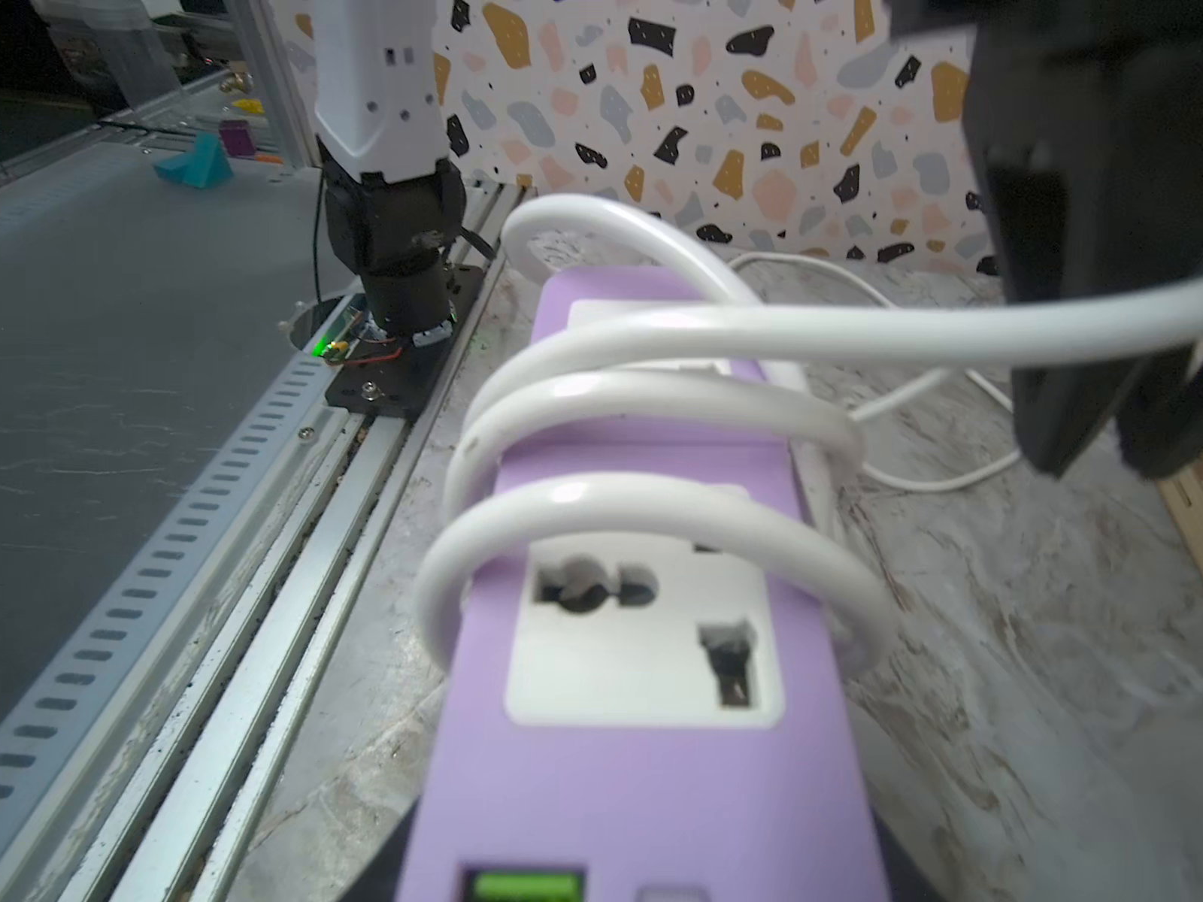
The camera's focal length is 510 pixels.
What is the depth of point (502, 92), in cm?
60.0
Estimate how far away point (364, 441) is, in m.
0.363
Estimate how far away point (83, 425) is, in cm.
34.4
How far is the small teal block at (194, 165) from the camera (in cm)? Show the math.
Actual size: about 6.9 cm
Endpoints: (167, 180), (224, 151)
Size in pixels = sqrt((224 - 167)^2 + (180 - 151)^2) = 64 px
Depth = focal length * actual size / size in pixels = 510 * 6.9 / 64 = 55.0 cm
